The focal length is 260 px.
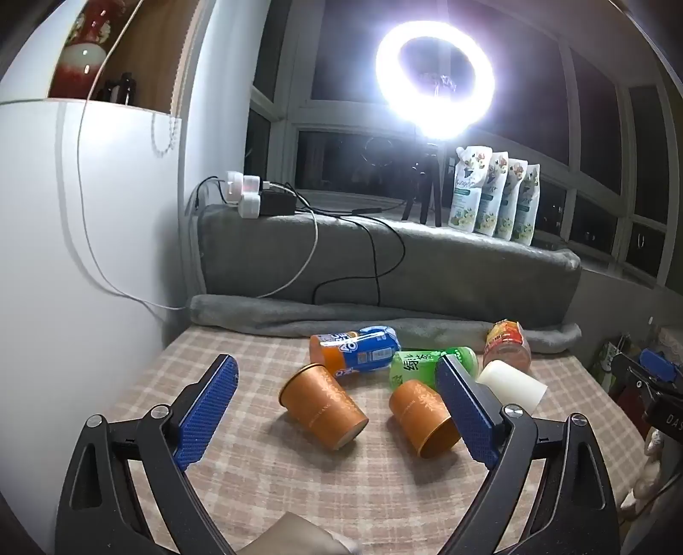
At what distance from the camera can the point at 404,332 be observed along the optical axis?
1.401ft

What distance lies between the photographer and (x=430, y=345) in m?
0.428

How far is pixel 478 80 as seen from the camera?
14.84 inches

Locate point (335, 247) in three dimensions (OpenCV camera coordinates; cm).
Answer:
(-0.3, -6.1, 43.9)

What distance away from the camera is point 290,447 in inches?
9.56

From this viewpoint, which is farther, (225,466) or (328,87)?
(328,87)

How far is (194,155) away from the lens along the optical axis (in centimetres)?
43.5

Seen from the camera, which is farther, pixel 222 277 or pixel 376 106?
pixel 376 106

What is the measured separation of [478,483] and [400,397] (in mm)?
146

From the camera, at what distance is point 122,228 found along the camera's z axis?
29.0 cm

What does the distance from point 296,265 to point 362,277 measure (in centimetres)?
11.6

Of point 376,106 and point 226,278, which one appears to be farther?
point 376,106

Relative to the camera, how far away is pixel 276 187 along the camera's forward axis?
0.458m

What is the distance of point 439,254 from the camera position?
0.430 m

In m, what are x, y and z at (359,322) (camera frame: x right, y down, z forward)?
(0.037, 0.065, 0.441)

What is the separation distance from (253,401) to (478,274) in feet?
1.398

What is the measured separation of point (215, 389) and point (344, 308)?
37.7 centimetres
